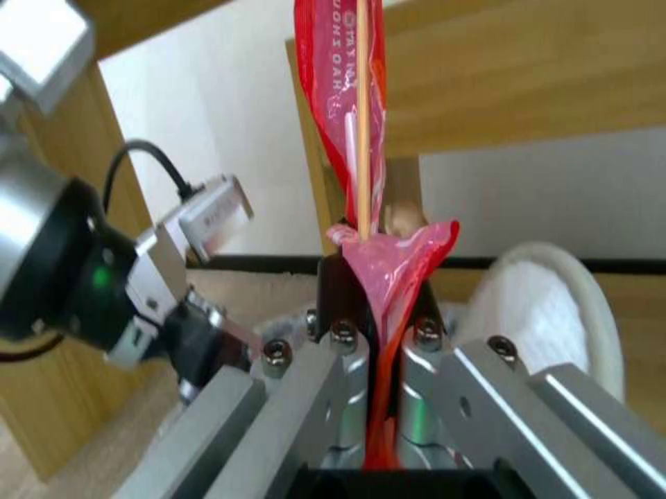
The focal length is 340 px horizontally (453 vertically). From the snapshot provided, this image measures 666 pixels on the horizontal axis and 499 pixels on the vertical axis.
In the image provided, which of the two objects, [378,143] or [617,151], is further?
[617,151]

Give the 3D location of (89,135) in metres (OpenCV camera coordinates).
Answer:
(-0.488, -0.169, 0.674)

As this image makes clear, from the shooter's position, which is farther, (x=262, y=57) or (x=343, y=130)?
(x=262, y=57)

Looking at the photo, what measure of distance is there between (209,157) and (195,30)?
10.11 inches

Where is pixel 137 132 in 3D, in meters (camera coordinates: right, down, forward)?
(-0.629, -0.279, 1.081)

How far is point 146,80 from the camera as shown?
995mm

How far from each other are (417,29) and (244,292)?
0.827 m

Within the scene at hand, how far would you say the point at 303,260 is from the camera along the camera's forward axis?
99.2 centimetres

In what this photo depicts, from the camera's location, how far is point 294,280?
968 mm

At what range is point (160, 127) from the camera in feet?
3.407

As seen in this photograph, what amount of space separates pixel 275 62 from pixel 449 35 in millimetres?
664

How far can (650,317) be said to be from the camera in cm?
49.6

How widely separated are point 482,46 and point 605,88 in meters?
0.080

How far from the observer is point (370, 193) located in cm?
13.9

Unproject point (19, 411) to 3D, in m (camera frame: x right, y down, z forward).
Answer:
(-0.550, 0.216, 0.593)

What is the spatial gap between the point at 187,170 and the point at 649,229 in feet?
3.758

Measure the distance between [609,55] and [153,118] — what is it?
1115mm

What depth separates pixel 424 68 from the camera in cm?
25.9

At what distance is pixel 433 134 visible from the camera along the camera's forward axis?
275 millimetres

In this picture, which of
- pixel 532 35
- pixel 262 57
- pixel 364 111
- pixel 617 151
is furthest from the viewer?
pixel 262 57

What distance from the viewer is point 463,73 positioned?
25.0 cm

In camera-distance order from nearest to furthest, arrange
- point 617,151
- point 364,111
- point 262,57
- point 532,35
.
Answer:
point 364,111
point 532,35
point 617,151
point 262,57

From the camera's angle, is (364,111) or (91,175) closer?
(364,111)
